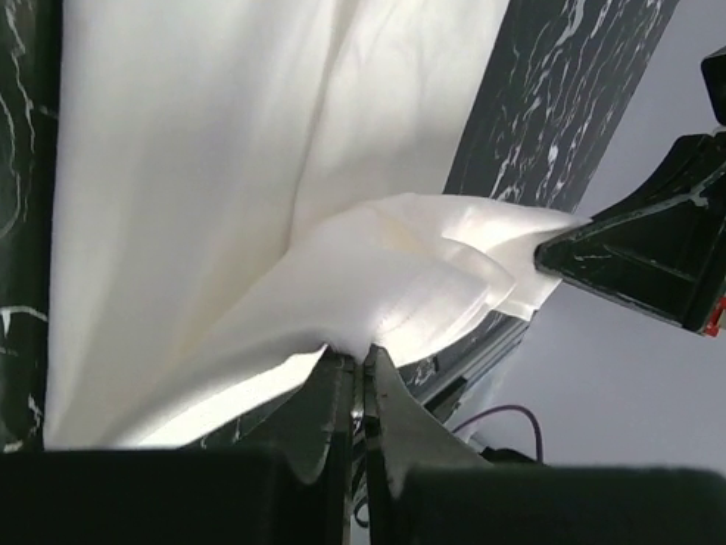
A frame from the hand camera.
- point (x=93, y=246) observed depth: 0.171 meters.
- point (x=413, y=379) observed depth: 0.531 meters.
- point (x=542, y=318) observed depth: 0.824 meters.
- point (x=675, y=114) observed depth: 0.621 meters.
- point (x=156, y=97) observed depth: 0.162 meters.
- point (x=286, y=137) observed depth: 0.208 meters.
